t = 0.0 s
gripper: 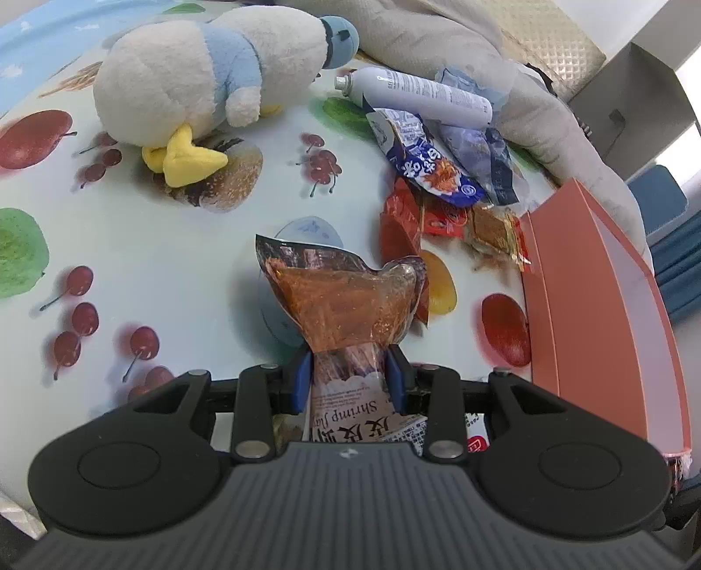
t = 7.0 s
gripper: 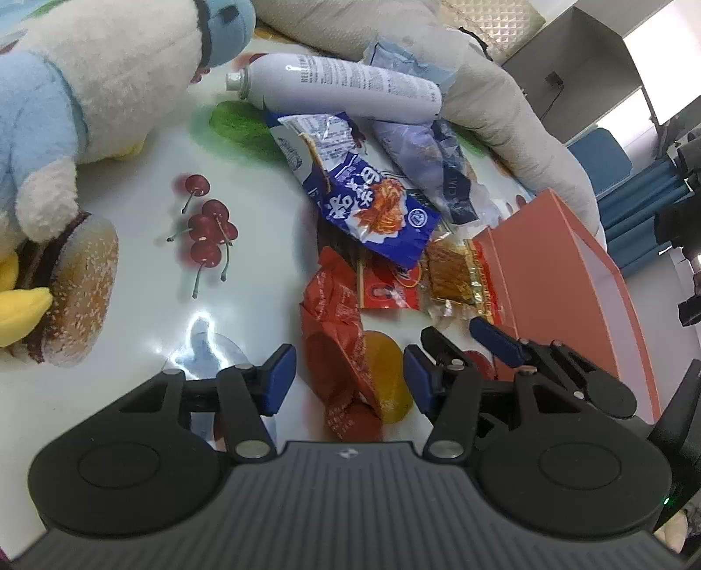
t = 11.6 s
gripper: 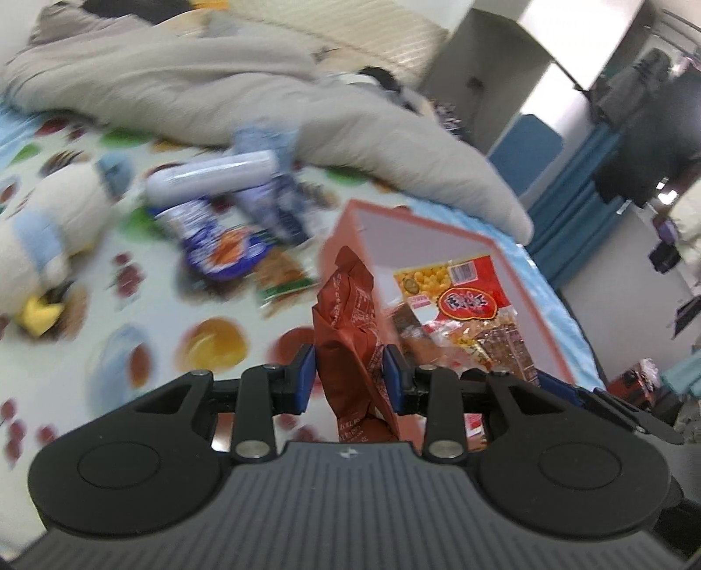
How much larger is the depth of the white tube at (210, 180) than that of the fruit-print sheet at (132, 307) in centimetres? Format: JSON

{"value_cm": 12.5}

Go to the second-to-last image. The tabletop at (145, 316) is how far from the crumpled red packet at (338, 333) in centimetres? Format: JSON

{"value_cm": 10.2}

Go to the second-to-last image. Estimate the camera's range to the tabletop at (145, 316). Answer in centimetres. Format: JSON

{"value_cm": 14.6}

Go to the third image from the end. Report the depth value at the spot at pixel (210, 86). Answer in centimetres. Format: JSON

{"value_cm": 17.5}

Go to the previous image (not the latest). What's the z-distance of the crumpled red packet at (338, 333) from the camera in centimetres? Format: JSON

{"value_cm": 15.8}

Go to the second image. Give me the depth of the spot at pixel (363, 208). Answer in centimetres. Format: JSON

{"value_cm": 25.0}

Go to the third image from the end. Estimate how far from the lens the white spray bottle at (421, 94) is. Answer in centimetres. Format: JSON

{"value_cm": 36.6}

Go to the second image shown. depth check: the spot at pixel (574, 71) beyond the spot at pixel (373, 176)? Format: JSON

{"value": true}

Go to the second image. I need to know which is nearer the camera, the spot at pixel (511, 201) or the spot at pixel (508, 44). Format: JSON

{"value": "spot at pixel (511, 201)"}

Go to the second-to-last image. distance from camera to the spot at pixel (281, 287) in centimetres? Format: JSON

{"value_cm": 20.2}

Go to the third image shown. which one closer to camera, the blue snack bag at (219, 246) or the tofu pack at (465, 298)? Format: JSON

{"value": "tofu pack"}

